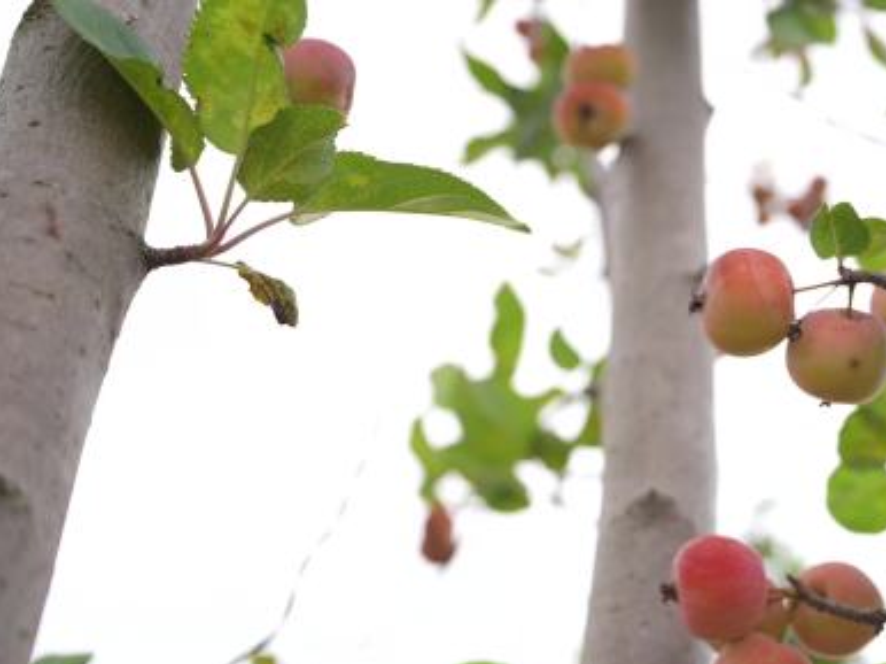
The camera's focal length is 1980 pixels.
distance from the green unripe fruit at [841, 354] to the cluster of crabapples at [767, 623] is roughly 0.092 m
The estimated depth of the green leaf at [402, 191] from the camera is 0.522 m.
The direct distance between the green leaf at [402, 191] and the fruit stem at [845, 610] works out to 0.162 m.
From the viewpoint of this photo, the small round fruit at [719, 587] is 0.570 m away.
